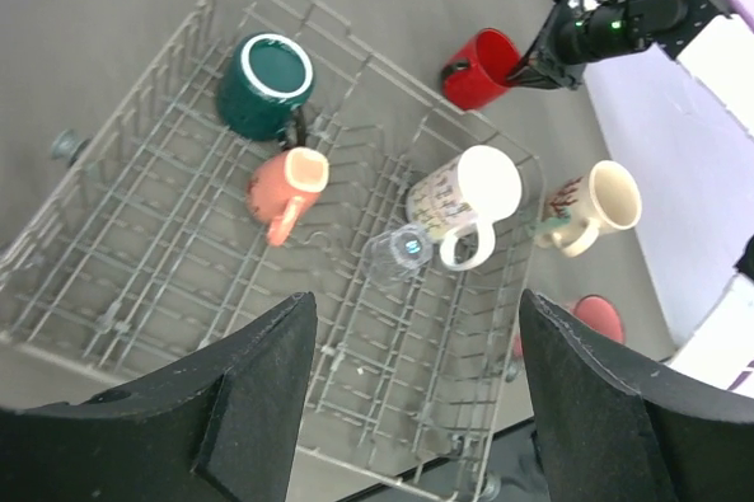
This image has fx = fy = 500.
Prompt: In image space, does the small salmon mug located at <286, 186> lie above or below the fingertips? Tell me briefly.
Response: The small salmon mug located at <286, 186> appears above the fingertips in the frame.

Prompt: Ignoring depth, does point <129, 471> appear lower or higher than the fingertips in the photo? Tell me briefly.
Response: In the photo, point <129, 471> appears lower than the fingertips.

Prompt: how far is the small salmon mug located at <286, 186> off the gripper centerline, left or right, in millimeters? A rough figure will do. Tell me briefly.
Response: 122 millimeters left, approximately.

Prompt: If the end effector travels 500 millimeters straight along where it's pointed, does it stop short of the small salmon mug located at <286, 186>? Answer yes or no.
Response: no

